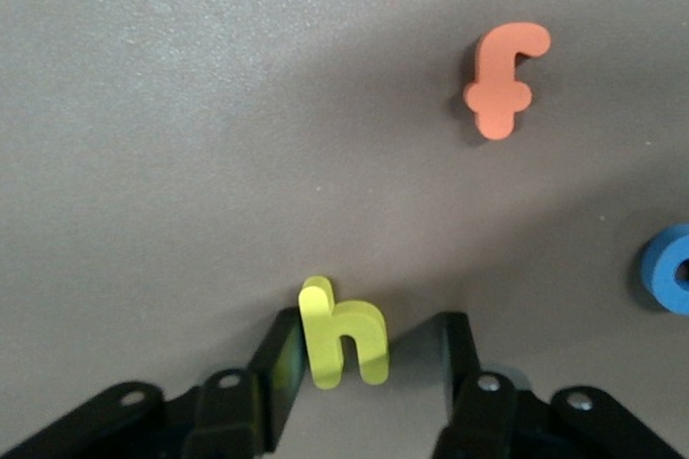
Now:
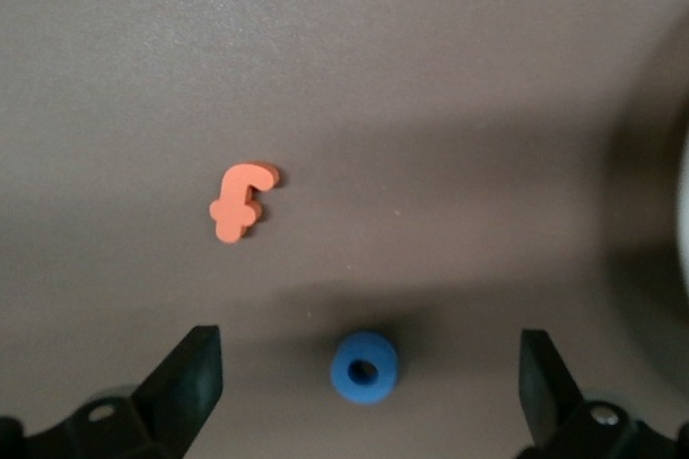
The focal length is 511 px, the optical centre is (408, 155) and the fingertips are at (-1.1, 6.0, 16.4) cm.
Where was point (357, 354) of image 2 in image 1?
[686, 251]
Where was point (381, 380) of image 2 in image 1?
out of view
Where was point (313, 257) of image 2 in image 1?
[601, 139]
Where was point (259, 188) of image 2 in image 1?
[531, 55]
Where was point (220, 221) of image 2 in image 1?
[483, 111]
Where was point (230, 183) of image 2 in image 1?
[491, 54]
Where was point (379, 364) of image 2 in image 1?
out of view
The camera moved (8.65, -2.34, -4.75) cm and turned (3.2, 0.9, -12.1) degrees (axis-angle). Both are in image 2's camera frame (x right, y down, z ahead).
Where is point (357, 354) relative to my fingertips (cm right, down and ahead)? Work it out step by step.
Same point in image 1: (686, 251)
Lens distortion: small
With the camera's turn undone = (686, 251) rotated by (-3.2, -0.9, 12.1) degrees = (650, 336)
Disparity in x = 650 - 357 = 293 px
Pixels from centre = 650 - 408 = 242 px
Depth = (focal length * move right - pixels from centre * move ahead) / disparity = (511 * 8.65 - 242 * (-4.75)) / 293 = (4420.15 - (-1149.5)) / 293 = 5569.65 / 293 = 19.0 cm
Right of the camera = (x - centre x) * depth / focal length = (357 - 408) * 19.0 / 511 = -1.9 cm
Down from the camera = (y - centre y) * depth / focal length = (354 - 155) * 19.0 / 511 = 7.4 cm
Offset = (right, down, depth) - fingertips = (-1.9, 7.4, 19.0) - (-1.1, 6.0, 16.4) = (-0.8, 1.4, 2.6) cm
Between the fingers? no
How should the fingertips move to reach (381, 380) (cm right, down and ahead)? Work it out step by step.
Same point in image 1: out of view, so can't triangulate
Estimated depth ≈ 19.0 cm
Right of the camera = (x - centre x) * depth / focal length = (381 - 408) * 19.0 / 511 = -1.0 cm
Down from the camera = (y - centre y) * depth / focal length = (380 - 155) * 19.0 / 511 = 8.4 cm
Offset = (right, down, depth) - fingertips = (-1.0, 8.4, 19.0) - (-1.1, 6.0, 16.4) = (0.1, 2.4, 2.6) cm
Between the fingers? no
